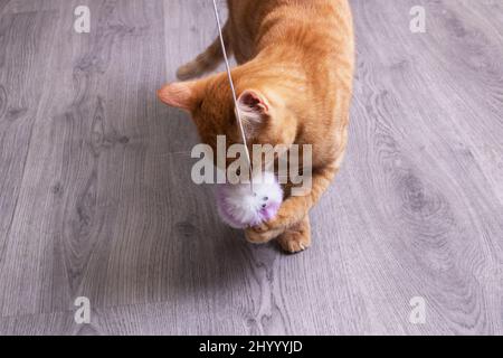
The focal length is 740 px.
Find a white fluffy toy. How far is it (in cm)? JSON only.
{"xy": [249, 201], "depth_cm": 54.1}
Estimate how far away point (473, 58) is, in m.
0.808
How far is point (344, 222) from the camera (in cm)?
66.0
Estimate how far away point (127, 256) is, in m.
0.653
